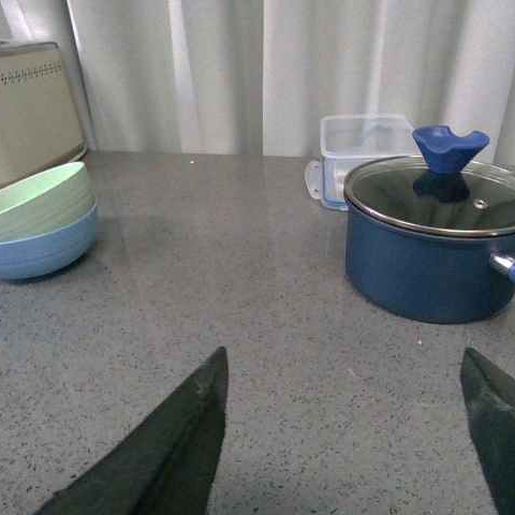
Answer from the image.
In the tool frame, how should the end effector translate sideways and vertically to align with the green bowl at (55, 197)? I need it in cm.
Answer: left: 23.1 cm, down: 7.1 cm
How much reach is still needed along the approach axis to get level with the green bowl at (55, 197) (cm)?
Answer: 28.3 cm
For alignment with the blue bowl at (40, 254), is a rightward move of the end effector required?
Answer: no
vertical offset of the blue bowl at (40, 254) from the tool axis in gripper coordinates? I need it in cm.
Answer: down: 11.8 cm
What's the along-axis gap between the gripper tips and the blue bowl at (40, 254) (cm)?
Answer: 26.2 cm
